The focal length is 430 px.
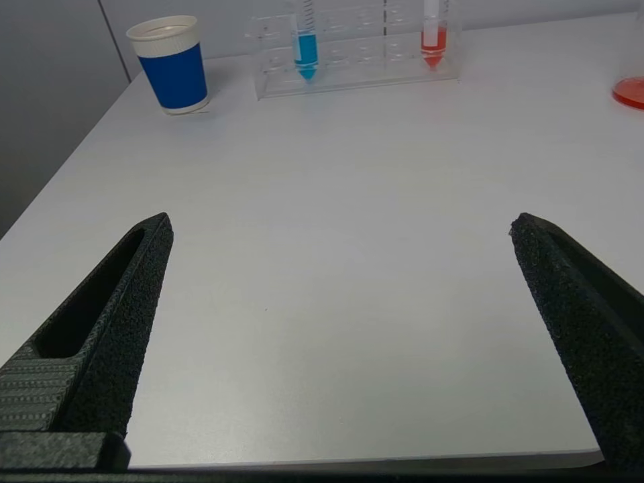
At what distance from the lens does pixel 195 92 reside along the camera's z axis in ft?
1.63

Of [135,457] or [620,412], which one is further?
[135,457]

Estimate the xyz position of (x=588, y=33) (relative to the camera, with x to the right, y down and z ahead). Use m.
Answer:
(0.350, -0.273, 0.573)

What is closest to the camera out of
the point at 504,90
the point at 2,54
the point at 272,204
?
the point at 272,204

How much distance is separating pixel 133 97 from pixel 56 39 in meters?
0.21

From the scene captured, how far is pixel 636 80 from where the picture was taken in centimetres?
41.6

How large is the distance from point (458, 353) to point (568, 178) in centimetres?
19.3

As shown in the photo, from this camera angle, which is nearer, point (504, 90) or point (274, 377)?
point (274, 377)

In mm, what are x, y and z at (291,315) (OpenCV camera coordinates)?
(-19, 46, 270)

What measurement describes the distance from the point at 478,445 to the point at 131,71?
0.72 metres

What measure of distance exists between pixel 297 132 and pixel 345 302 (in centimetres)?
23.1

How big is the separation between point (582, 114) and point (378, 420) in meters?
0.36

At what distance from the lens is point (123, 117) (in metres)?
0.53

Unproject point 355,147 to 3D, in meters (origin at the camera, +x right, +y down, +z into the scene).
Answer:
(0.032, -0.088, 0.409)

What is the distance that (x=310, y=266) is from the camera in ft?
0.98

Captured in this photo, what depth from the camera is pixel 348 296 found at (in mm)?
277

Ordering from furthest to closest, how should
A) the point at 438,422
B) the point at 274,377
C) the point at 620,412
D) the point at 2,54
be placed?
1. the point at 2,54
2. the point at 274,377
3. the point at 438,422
4. the point at 620,412

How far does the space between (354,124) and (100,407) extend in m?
0.40

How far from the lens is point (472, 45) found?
0.58 metres

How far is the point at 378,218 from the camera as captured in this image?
33.0 centimetres

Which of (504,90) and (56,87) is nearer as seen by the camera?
(504,90)

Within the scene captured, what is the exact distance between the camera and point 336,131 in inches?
17.25

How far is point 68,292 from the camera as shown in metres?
0.30
